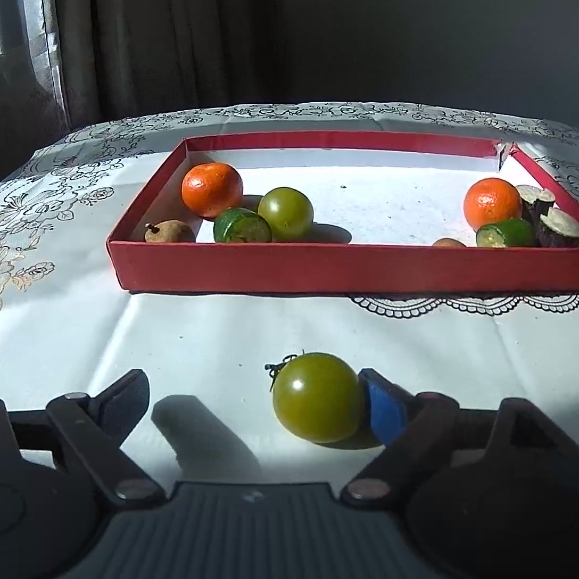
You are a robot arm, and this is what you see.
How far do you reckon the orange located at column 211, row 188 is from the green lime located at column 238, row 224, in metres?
0.060 metres

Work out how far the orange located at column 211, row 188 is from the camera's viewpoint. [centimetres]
26.8 centimetres

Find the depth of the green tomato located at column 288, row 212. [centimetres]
23.3 centimetres

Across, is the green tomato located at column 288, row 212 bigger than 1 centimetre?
Yep

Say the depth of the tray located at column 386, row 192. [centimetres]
30.4 centimetres

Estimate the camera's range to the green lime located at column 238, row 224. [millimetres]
221 millimetres

